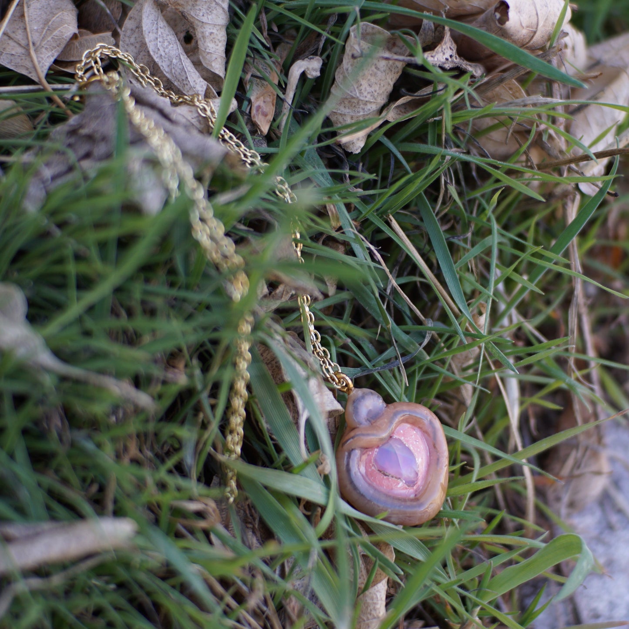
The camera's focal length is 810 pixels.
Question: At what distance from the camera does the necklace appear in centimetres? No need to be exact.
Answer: 17 cm

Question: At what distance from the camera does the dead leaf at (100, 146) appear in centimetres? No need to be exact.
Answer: 16 cm

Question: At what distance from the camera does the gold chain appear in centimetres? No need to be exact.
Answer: 15 cm

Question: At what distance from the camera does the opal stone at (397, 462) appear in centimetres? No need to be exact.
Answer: 17 cm

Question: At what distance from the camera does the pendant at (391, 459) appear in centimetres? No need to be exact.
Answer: 17 cm

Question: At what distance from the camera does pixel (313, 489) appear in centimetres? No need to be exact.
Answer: 16 cm

